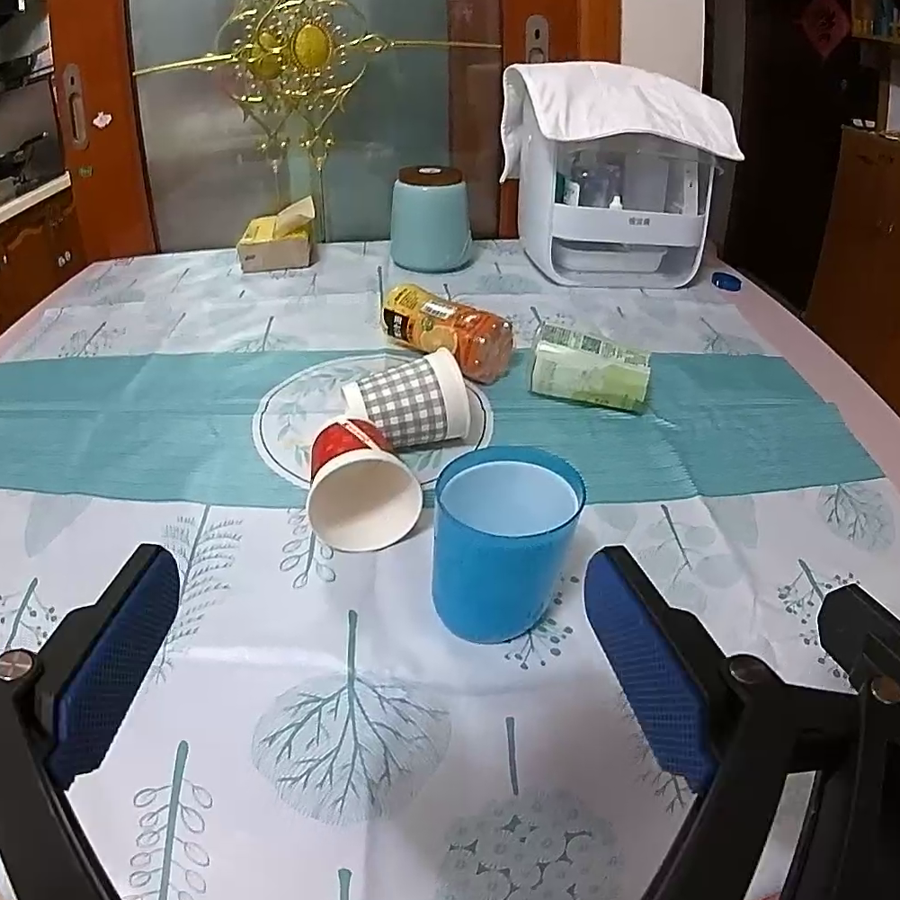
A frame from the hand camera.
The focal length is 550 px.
### need width of the blue plastic tumbler
Answer in a sentence.
From the image, the width of the blue plastic tumbler is estimated at 6.5 cm.

### Order the pale green labelled bottle and the blue plastic tumbler by distance to the camera: which is closest? Answer in a sentence.
Between the pale green labelled bottle and the blue plastic tumbler, the one closer to the camera is the blue plastic tumbler.

### Looking at this photo, what's the depth of the tree-patterned white tablecloth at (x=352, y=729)? Answer in a sentence.
The z-distance from the camera to the tree-patterned white tablecloth is 24.9 cm.

### Is it the brown lid or the round white printed mat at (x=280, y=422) that's farther from the camera? Answer in a sentence.
Of the pair the brown lid and the round white printed mat, the one farther out is the brown lid.

### Which is nearer in depth, the yellow tissue box or the white towel? Answer in a sentence.
Between the yellow tissue box and the white towel, the lens is nearest to the white towel.

